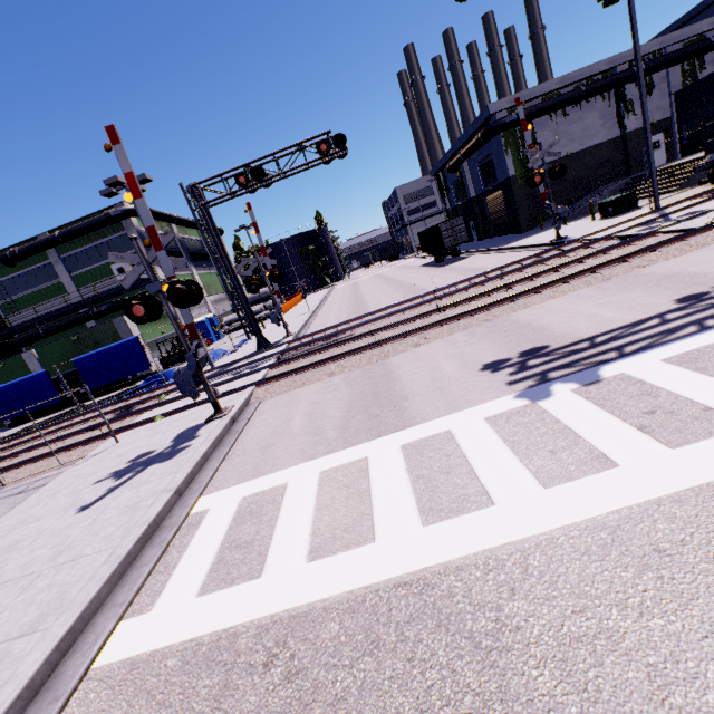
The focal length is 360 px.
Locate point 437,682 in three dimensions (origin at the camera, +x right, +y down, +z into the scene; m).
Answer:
(0.58, 2.35, 2.58)

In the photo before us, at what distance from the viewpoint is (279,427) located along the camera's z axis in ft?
27.6

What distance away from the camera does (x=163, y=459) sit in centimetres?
837

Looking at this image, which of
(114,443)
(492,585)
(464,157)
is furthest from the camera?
(464,157)

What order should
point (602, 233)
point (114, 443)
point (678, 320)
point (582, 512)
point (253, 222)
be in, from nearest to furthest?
point (582, 512), point (678, 320), point (114, 443), point (602, 233), point (253, 222)

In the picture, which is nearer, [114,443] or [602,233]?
[114,443]

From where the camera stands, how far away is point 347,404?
8.33 m

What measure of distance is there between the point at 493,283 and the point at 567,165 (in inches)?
942

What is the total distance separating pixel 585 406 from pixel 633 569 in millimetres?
2654

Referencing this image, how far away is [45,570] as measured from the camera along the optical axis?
17.9 feet

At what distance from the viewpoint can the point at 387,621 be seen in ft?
10.3

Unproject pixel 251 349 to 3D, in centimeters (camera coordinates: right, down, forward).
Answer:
(-628, -43, 2128)

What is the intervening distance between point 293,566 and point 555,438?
361 centimetres

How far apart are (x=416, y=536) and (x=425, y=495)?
0.63 metres

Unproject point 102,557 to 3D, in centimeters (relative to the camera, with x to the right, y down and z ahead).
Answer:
(-374, 294, 524)

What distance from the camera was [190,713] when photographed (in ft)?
9.77

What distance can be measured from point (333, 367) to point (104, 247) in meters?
34.4

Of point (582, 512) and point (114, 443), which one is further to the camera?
point (114, 443)

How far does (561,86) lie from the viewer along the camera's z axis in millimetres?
28547

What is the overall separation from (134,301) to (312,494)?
277 inches

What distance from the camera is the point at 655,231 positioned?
13.1 meters

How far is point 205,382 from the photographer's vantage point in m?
9.92

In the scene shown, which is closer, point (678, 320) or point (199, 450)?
point (678, 320)
